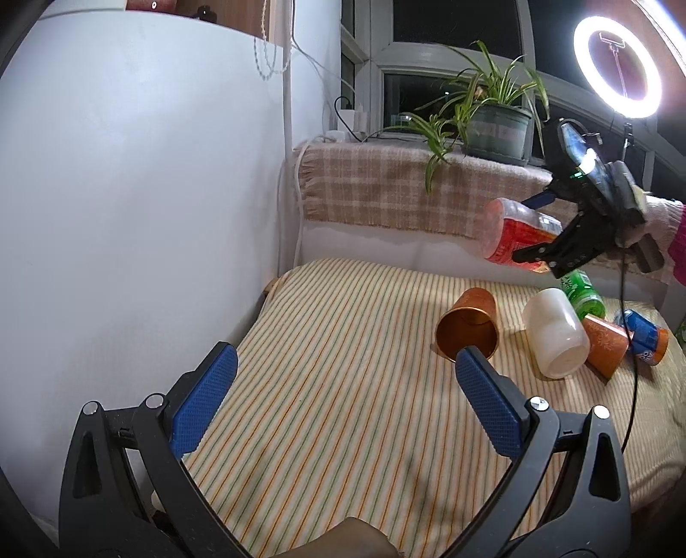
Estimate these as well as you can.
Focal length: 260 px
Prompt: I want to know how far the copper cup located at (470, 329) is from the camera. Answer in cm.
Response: 29.1 cm

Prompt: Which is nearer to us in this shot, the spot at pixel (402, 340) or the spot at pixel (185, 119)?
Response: The spot at pixel (185, 119)

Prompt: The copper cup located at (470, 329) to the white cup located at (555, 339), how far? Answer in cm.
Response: 11.0 cm

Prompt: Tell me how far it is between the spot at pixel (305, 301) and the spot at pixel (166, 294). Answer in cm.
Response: 18.7 cm

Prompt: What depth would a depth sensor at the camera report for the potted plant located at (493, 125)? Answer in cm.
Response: 37.5 cm

